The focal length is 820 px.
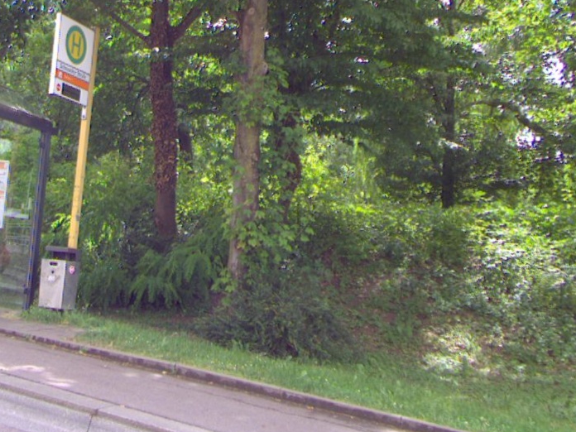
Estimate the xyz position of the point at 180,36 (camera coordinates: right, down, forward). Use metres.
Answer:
(-1.78, -2.86, 13.48)

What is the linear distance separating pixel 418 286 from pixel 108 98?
581 centimetres

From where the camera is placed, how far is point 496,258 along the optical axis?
45.3 feet

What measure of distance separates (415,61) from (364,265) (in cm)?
340

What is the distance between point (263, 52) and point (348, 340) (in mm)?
3592

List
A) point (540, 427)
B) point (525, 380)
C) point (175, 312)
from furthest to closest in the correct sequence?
point (175, 312) → point (525, 380) → point (540, 427)

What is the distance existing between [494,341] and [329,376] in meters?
4.02

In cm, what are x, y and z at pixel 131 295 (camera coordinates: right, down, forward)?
(-232, 113, 1195)

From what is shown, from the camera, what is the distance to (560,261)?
1388 cm

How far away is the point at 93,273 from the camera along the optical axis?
38.3 ft

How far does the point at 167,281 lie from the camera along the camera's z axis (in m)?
11.9

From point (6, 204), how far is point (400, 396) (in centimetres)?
521

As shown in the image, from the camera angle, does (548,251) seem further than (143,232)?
No

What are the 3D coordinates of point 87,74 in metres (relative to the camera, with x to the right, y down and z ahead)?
(-2.40, -1.65, 9.57)

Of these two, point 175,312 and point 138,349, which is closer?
point 138,349

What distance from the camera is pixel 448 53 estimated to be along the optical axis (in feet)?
37.3

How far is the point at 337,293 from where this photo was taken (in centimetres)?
1281

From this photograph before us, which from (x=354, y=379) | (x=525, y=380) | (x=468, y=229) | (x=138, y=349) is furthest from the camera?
(x=468, y=229)

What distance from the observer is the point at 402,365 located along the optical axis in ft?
35.4

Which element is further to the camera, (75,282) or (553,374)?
(553,374)

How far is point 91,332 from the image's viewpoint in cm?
849

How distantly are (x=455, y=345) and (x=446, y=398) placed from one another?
278 cm

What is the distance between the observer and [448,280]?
13.1 metres
